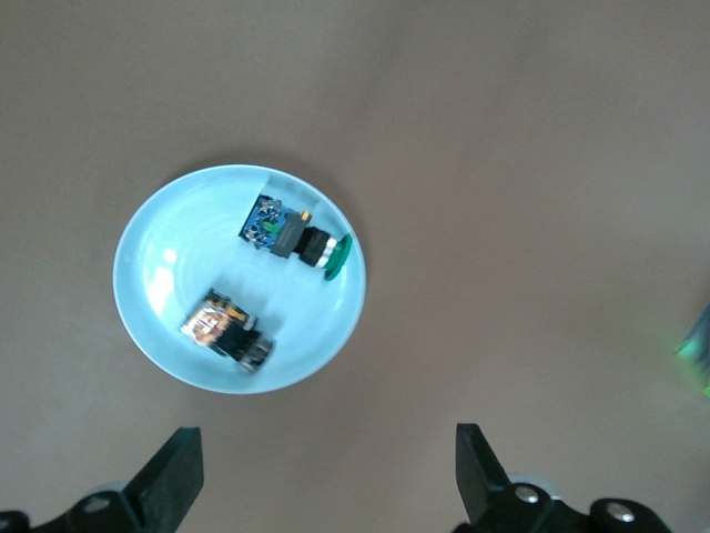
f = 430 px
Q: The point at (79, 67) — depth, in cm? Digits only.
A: 27.7
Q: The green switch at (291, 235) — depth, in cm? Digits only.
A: 30.9
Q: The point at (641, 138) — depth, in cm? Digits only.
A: 37.6
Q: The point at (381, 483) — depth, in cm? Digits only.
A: 43.7
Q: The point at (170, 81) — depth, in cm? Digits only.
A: 29.0
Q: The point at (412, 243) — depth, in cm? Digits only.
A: 36.3
